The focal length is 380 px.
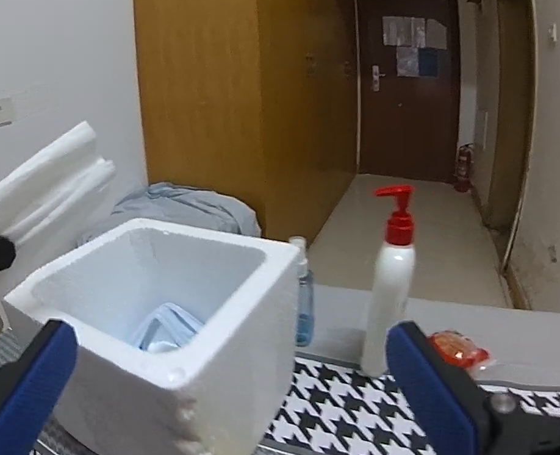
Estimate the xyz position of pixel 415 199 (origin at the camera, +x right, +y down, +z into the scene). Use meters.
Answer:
(1.196, -0.233, 3.127)

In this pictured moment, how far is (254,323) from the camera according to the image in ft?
0.758

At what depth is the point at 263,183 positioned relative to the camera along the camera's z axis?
1483 mm

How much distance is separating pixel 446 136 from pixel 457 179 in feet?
1.442

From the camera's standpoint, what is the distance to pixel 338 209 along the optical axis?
296.2cm

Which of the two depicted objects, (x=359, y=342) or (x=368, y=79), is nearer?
(x=359, y=342)

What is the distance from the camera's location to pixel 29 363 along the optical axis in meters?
0.075

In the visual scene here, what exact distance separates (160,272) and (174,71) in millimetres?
1301

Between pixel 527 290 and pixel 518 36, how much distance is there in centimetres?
168.3

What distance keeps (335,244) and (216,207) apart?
1133 millimetres

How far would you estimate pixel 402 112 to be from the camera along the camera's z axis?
3.493 meters

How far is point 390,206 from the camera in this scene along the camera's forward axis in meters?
3.010

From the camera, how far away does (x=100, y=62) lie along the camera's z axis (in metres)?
1.254

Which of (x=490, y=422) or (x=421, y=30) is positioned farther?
(x=421, y=30)

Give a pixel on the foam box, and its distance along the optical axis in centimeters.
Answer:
[169, 368], 17.4 centimeters

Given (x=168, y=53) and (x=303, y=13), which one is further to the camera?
(x=303, y=13)

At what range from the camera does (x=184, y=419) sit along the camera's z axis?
0.566 ft

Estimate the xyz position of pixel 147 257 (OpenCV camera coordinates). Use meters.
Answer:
(-0.129, 0.030, 0.350)
